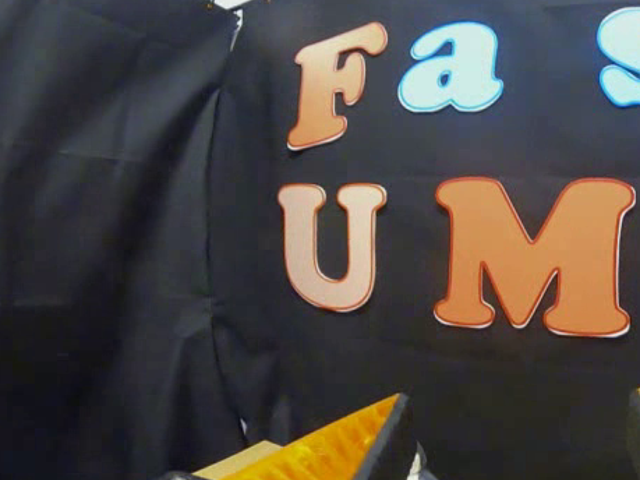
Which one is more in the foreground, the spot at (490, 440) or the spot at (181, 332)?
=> the spot at (490, 440)
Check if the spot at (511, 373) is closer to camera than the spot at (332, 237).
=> yes
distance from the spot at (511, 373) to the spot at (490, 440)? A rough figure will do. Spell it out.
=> eighteen centimetres
